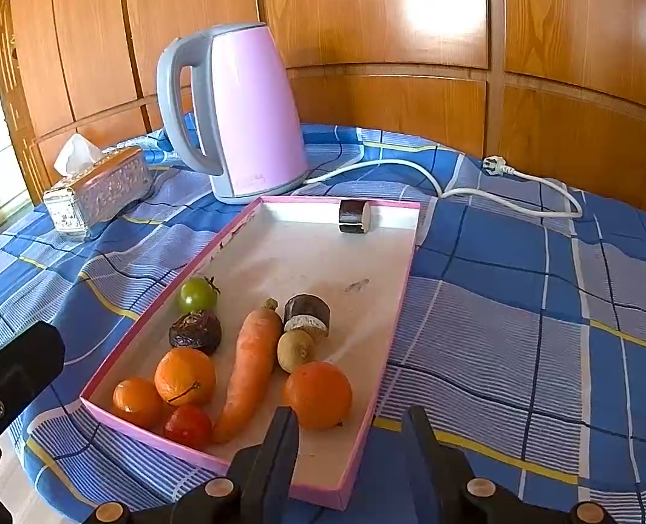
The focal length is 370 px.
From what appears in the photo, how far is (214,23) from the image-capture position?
0.59m

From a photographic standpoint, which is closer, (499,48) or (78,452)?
(78,452)

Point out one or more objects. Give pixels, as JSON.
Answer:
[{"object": "tray", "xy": [388, 330]}]

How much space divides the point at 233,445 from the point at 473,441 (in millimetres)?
141

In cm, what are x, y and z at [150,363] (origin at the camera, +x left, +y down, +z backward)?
(13.3, 7.3, -25.5)

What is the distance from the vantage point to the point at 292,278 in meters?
0.33

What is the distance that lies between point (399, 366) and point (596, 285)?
22.8 centimetres

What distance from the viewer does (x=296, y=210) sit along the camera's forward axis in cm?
41.5

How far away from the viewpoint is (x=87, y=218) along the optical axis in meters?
0.49

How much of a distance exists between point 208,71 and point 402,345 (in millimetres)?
379

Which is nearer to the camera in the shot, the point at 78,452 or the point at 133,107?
the point at 78,452

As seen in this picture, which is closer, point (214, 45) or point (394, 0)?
point (214, 45)

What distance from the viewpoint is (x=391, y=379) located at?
0.23 meters

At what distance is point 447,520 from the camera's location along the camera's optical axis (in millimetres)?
60

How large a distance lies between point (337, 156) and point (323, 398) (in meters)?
0.47

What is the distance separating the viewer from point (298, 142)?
0.49m

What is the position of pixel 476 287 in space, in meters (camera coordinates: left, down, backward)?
(-0.133, 0.019, -0.305)

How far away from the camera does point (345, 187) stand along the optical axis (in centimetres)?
46.9
